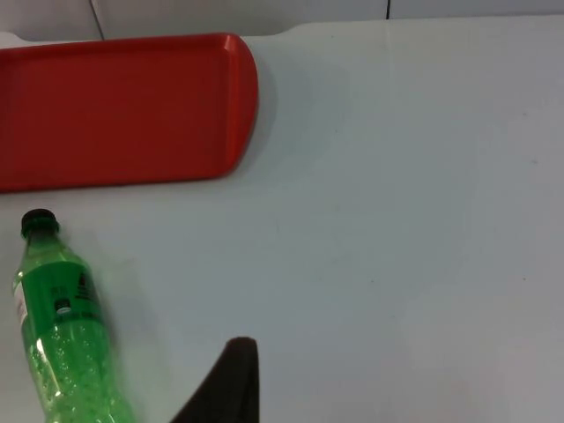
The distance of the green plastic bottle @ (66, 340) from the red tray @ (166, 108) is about 33.2cm.
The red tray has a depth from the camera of 62.9cm.
